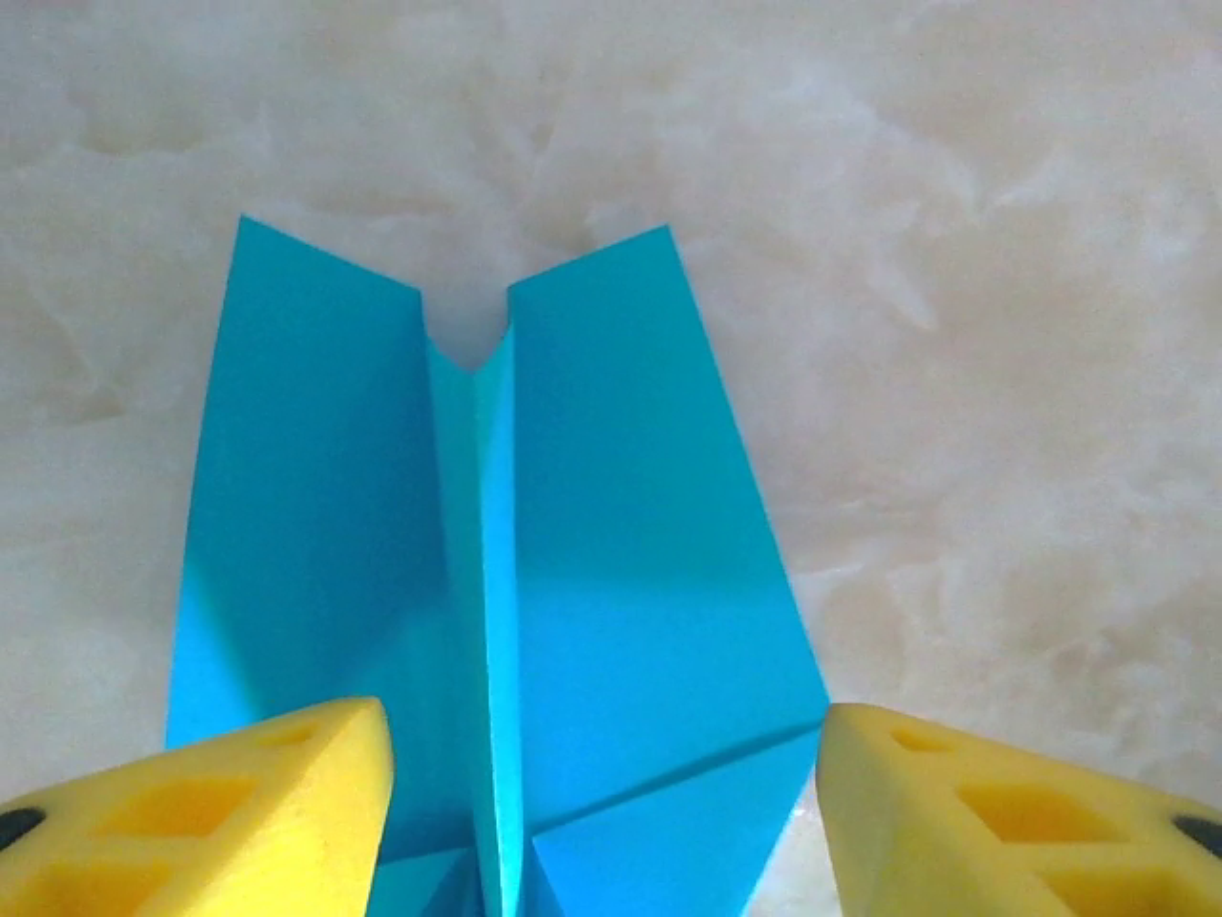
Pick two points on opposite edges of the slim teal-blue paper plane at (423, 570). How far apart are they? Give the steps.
Actual size ≈ 10.7 cm
Opposite edges: (185, 565), (785, 579)
Size in pixels = √((785 - 185)² + (579 - 565)²) = 600 px
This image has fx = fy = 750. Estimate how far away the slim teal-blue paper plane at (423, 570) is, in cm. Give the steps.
Distance = focal length · actual size / size in pixels = 750 · 10.7 / 600 = 13.4 cm
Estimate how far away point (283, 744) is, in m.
0.080
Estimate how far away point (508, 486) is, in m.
0.133
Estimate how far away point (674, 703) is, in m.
0.141
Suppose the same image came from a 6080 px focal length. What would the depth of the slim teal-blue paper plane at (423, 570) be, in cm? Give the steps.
Distance = focal length · actual size / size in pixels = 6080 · 10.7 / 600 = 108.4 cm
